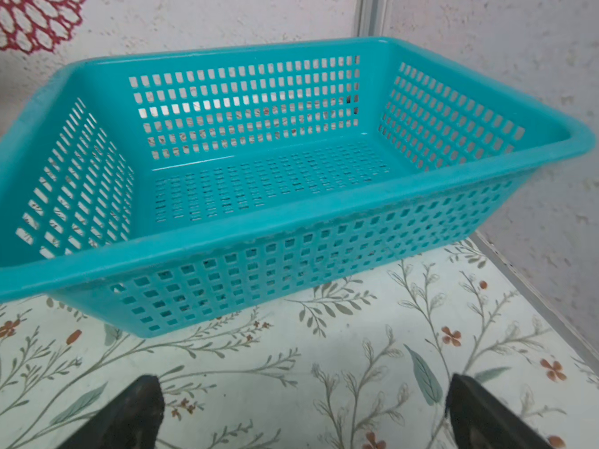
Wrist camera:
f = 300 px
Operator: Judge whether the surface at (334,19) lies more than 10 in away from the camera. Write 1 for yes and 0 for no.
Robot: 1
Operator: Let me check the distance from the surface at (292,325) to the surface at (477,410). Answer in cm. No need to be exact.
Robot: 14 cm.
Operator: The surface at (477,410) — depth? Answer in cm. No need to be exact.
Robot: 8 cm.
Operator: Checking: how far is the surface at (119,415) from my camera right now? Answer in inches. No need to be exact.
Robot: 3 in.
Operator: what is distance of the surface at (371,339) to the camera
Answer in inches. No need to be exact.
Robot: 8 in.
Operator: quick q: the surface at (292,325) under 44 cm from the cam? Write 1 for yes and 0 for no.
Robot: 1
